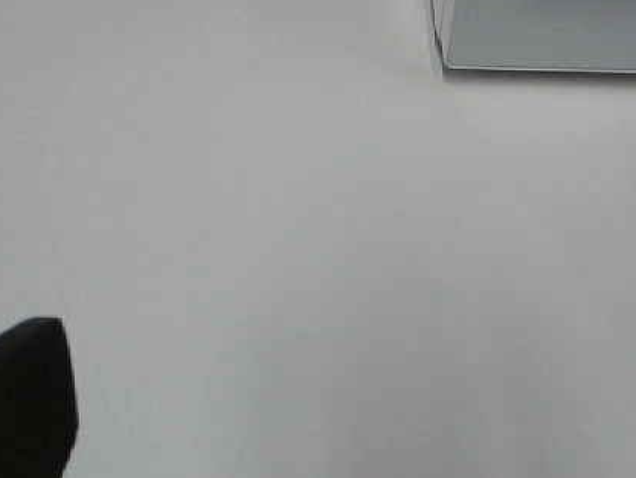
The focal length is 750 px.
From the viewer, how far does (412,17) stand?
1.786 ft

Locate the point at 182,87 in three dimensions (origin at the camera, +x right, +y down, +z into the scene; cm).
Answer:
(-8.9, -9.9, 49.5)

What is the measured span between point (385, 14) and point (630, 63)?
0.586 feet

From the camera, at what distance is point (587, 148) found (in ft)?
1.496

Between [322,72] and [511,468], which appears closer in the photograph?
[511,468]

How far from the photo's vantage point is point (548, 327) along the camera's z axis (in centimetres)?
38.4

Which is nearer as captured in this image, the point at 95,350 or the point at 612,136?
the point at 95,350

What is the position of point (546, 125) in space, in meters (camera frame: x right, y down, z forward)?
(0.146, -0.072, 0.468)

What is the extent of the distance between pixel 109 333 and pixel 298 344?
92 millimetres

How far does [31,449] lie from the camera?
0.370ft

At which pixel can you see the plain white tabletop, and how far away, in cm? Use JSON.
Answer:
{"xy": [273, 220], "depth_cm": 42.7}

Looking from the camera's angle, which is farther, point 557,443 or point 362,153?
point 362,153

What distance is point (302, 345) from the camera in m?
0.380

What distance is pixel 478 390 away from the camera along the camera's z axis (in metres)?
0.364

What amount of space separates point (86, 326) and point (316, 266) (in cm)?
11.7

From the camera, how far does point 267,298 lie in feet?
1.299

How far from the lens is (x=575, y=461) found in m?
0.343

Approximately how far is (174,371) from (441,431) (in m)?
0.129
